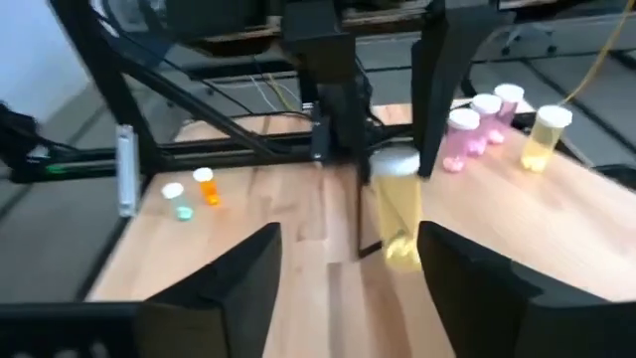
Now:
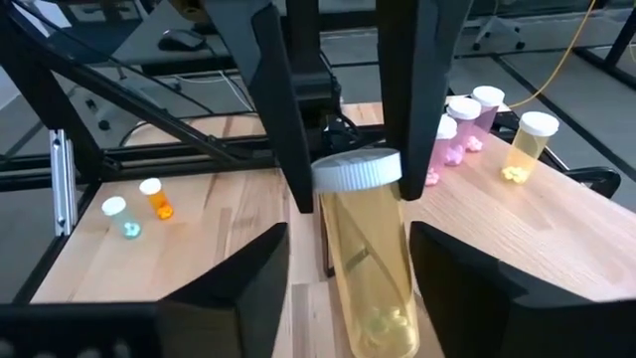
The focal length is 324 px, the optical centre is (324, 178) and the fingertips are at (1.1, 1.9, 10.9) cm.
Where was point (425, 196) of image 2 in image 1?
[451, 181]
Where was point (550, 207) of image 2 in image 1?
[565, 193]
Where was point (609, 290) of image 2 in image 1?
[620, 264]
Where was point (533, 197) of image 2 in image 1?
[549, 184]
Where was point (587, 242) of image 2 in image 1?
[600, 222]
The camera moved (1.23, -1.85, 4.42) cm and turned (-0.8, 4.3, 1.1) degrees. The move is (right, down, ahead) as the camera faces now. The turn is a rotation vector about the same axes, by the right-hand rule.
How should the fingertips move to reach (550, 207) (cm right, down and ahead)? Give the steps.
Same point in image 1: (565, 193)
Lens distortion: small
Corrected for the turn = (565, 193) rotated by (0.8, -4.3, -1.1) degrees = (529, 184)
Parallax in y = 184 - 207 = -23 px
Pixels from centre = 184 - 178 = 6 px
Depth = (focal length * move down - pixels from centre * move ahead) / parallax = (324 * (-1.85) - 6 * 4.42) / (-23) = (-599.4 - 26.52) / (-23) = -625.92 / (-23) = 27.2 cm
Right of the camera: about 19.2 cm
Down from the camera: about 2.4 cm
Offset = (right, down, depth) - fingertips = (19.2, 2.4, 27.2) - (1.1, 1.9, 10.9) = (18.1, 0.5, 16.3) cm
Would closing now pinch that exact spot? no
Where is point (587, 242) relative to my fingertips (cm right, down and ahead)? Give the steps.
Same point in image 1: (600, 222)
Lens distortion: small
Corrected for the turn = (600, 222) rotated by (0.8, -4.3, -1.1) degrees = (561, 210)
Parallax in y = 210 - 242 = -32 px
Pixels from centre = 210 - 178 = 32 px
Depth = (focal length * move down - pixels from centre * move ahead) / parallax = (324 * (-1.85) - 32 * 4.42) / (-32) = (-599.4 - 141.44) / (-32) = -740.84 / (-32) = 23.2 cm
Right of the camera: about 19.1 cm
Down from the camera: about 4.6 cm
Offset = (right, down, depth) - fingertips = (19.1, 4.6, 23.2) - (1.1, 1.9, 10.9) = (18.0, 2.7, 12.3) cm
Would closing now pinch that exact spot? no
